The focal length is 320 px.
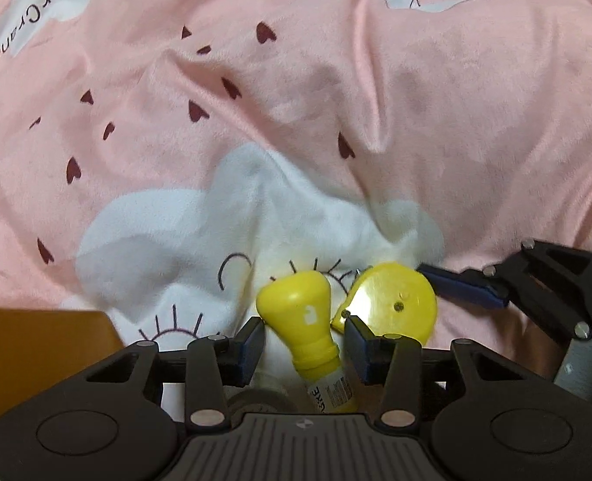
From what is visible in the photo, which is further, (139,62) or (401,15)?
(139,62)

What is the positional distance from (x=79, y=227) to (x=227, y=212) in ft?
0.242

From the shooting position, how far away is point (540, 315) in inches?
4.60

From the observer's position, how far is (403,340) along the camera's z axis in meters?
0.101

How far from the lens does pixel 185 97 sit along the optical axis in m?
0.149

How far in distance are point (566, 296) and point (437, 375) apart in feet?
0.286

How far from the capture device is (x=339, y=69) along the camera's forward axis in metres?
0.144

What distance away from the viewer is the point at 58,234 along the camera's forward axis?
0.426 ft

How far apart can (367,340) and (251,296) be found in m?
0.067

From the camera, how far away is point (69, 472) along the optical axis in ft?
0.114

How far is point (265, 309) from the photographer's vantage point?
0.148 m

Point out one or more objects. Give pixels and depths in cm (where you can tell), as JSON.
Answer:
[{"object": "pink bedcover", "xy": [433, 108], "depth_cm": 14.1}, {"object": "yellow bottle", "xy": [302, 317], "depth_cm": 14.6}, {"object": "grey round lid", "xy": [255, 402]}, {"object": "orange box", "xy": [28, 348]}]

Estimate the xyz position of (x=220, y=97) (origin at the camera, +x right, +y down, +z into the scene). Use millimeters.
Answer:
(-39, -74, 154)

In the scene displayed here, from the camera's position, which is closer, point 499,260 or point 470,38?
point 470,38

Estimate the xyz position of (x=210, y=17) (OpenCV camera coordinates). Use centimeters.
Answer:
(-6.0, -15.5, 18.2)

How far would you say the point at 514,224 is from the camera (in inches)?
5.87

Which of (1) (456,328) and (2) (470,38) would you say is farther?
(1) (456,328)

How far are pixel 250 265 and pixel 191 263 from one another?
0.029 meters
